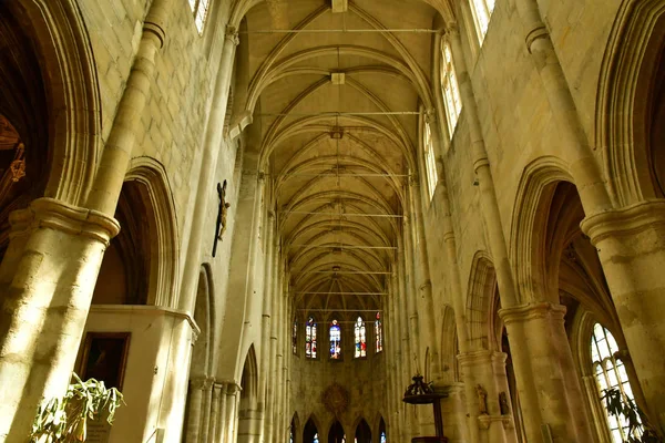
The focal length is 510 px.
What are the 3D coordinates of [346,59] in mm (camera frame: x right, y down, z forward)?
(495, -5802, 18219)

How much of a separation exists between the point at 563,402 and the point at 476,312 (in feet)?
14.7

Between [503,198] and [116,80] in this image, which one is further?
[503,198]

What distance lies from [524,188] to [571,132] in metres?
2.11

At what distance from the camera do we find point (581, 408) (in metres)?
7.88

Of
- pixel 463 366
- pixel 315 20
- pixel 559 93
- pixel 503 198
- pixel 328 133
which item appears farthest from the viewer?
pixel 328 133

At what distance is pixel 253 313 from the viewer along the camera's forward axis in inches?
682

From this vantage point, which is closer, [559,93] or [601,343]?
[559,93]

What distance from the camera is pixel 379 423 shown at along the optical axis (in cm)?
3444

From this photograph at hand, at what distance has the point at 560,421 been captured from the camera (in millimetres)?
7750

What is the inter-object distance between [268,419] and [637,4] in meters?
20.0

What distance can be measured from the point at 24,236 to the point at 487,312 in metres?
10.1

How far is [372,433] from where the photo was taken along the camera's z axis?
1337 inches

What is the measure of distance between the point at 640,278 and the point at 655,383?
3.66 ft

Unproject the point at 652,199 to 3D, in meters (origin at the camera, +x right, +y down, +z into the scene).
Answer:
(3.58, -0.24, 5.71)

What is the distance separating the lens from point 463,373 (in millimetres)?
11773

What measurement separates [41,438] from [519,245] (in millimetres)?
7694

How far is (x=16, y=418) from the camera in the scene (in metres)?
4.46

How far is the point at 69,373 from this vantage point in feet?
16.3

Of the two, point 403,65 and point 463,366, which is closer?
point 463,366

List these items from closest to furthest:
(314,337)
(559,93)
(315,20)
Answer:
(559,93)
(315,20)
(314,337)

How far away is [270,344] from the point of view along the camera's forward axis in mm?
22750

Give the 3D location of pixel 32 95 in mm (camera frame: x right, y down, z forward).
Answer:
(-4148, -1741, 7055)
